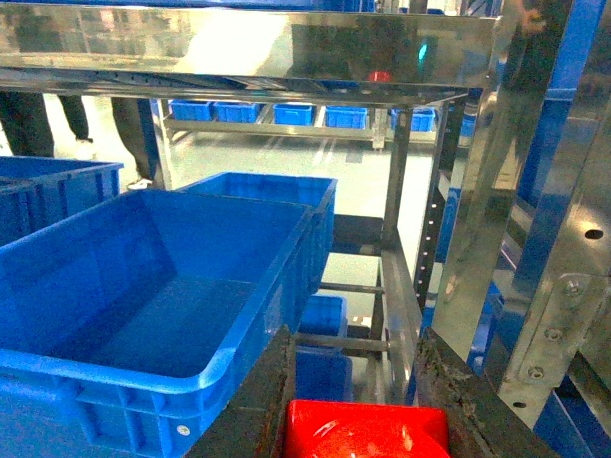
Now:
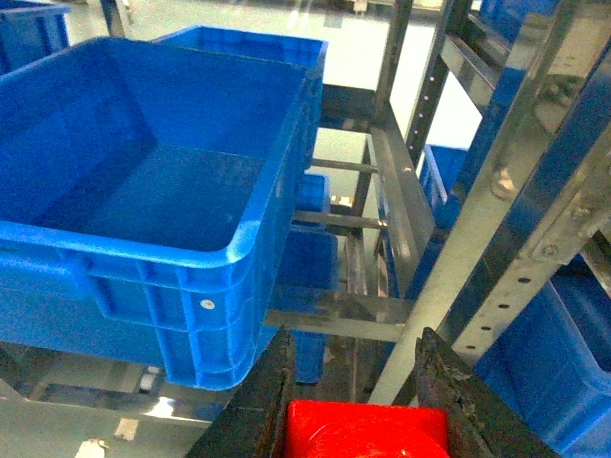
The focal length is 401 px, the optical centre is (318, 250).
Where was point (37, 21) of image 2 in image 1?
[95, 176]
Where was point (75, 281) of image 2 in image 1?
[64, 406]
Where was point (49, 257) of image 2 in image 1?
[45, 384]
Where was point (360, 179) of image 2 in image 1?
[376, 300]
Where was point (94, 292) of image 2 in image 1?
[80, 417]
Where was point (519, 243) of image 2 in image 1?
[505, 363]
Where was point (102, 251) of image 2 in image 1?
[90, 378]
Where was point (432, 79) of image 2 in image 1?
[434, 206]
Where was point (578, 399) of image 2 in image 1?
out of view
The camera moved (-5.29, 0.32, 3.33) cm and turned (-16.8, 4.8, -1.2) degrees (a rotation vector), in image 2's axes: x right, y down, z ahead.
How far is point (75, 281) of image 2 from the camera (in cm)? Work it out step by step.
Same point in image 1: (64, 406)
Lens distortion: small
With the camera's turn undone = (64, 406) rotated by (16.8, -4.8, 1.2) degrees = (31, 281)
Parallax in x = 31 − 75 = -44 px
Pixels from centre = 31 − 318 = -287 px
Depth = (focal length × move right − pixels from centre × move ahead) ÷ parallax = (401 × (-5.29) − (-287) × 3.33) ÷ (-44) = (-2121.29 − (-955.71)) ÷ (-44) = -1165.58 ÷ (-44) = 26.5 cm
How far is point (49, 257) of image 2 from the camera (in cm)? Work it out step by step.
Same point in image 1: (45, 384)
Lens distortion: small
With the camera's turn undone = (45, 384) rotated by (16.8, -4.8, 1.2) degrees = (7, 260)
Parallax in x = 7 − 49 = -42 px
Pixels from centre = 7 − 318 = -311 px
Depth = (focal length × move right − pixels from centre × move ahead) ÷ parallax = (401 × (-5.29) − (-311) × 3.33) ÷ (-42) = (-2121.29 − (-1035.63)) ÷ (-42) = -1085.66 ÷ (-42) = 25.8 cm
